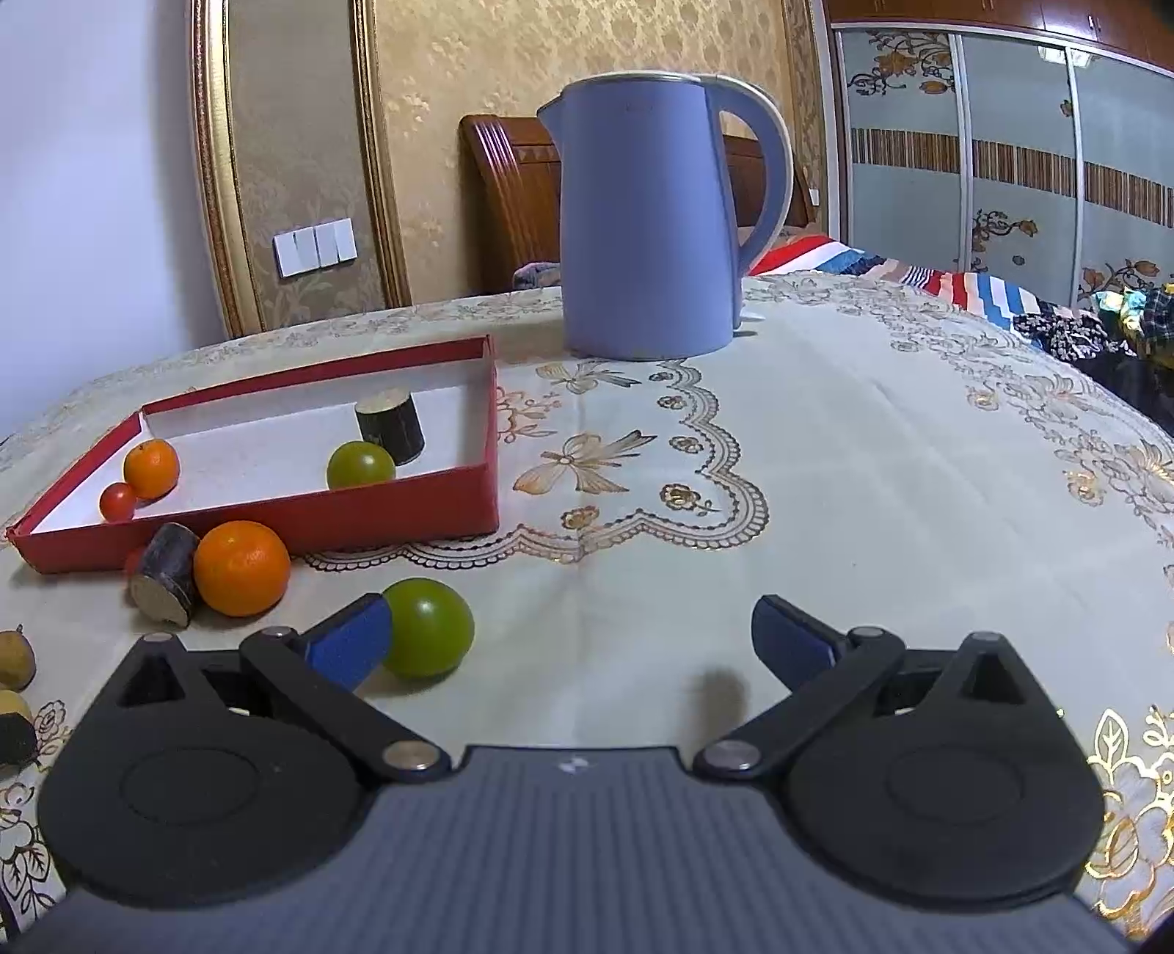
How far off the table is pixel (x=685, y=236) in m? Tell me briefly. Its height is 0.092 m.
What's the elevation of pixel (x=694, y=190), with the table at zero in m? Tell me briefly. Its height is 0.128 m.
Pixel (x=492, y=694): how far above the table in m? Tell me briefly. It's 0.000 m up.
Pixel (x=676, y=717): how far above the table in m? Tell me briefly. Its height is 0.000 m.
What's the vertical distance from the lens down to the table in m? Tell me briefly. The camera is at 0.139 m.
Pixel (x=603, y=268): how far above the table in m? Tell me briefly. It's 0.068 m up.
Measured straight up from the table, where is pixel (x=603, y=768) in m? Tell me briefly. Its height is 0.082 m.
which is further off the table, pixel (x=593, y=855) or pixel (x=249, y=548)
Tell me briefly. Pixel (x=593, y=855) is higher.
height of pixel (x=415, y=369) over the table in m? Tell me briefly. Its height is 0.020 m.
